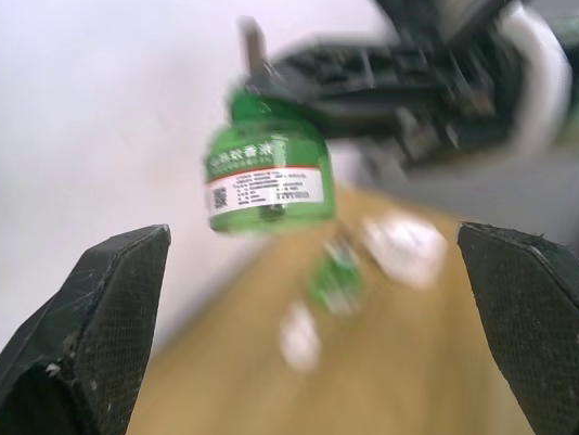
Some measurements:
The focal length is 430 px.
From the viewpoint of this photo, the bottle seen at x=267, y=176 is 5.0 inches away.
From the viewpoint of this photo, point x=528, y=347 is 3.0 inches away.
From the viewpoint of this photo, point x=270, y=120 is 5.2 inches away.
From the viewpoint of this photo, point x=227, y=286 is 17.9 inches away.
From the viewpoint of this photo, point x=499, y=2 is 5.3 inches away.
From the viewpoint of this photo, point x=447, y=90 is 6.0 inches away.
